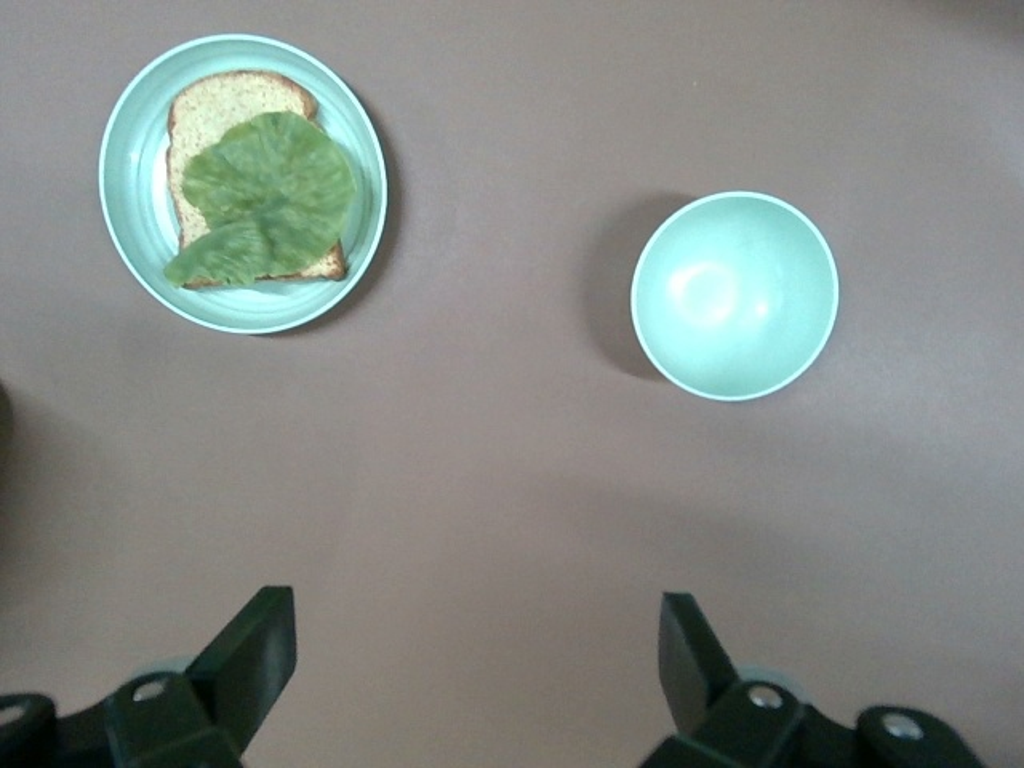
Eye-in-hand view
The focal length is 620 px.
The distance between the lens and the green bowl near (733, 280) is 0.444 m.
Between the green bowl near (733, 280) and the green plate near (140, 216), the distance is 0.424 m.
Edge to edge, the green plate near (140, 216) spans 0.196 m.
